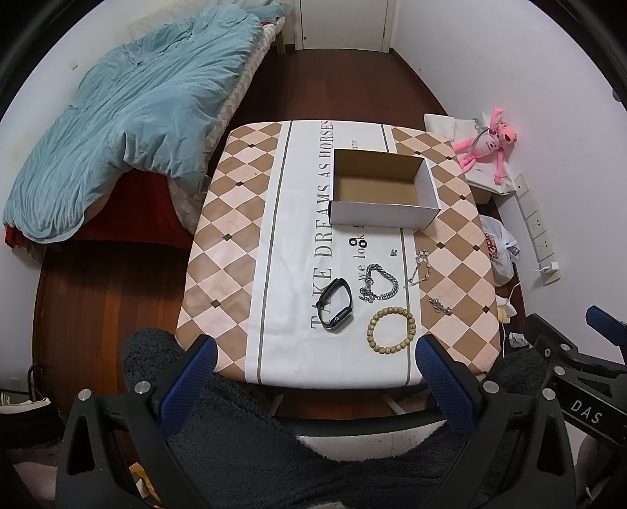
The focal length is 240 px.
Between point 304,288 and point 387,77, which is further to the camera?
point 387,77

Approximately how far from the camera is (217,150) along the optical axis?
2.204 feet

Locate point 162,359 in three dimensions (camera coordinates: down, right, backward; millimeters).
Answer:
(142, -230, -291)

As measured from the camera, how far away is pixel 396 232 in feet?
1.343

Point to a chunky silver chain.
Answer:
(378,288)

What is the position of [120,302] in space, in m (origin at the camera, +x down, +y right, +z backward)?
(0.163, -0.874, -0.816)

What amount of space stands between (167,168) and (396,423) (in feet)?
2.181

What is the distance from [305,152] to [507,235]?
0.806 m

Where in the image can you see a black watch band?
(334, 304)

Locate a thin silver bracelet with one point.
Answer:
[420, 269]

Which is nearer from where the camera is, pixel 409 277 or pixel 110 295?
pixel 409 277

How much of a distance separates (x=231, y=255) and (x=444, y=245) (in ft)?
1.263

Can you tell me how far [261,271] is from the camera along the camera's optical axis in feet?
1.274

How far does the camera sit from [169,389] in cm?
6.5

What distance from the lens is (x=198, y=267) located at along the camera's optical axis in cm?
39.2

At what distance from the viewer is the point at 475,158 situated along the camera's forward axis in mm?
800

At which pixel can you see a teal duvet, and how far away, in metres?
[129,129], 0.334 metres

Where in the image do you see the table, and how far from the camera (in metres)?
(235, 219), 0.425 metres

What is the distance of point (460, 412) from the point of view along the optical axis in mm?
63

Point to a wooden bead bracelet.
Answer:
(391, 329)

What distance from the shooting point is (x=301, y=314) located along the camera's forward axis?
1.189 feet

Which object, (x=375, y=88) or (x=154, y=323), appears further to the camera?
(x=375, y=88)

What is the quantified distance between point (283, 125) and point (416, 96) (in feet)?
4.712
